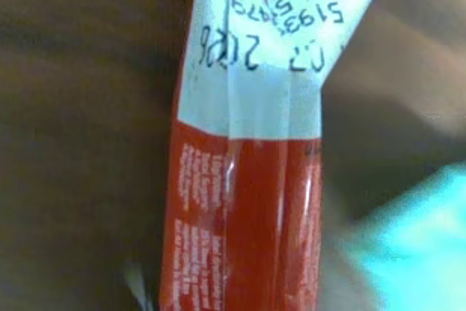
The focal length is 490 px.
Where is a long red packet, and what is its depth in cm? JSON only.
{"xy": [279, 6], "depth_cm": 7.0}
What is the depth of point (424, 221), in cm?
9.8
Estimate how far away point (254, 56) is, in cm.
6.8
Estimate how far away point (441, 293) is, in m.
0.105
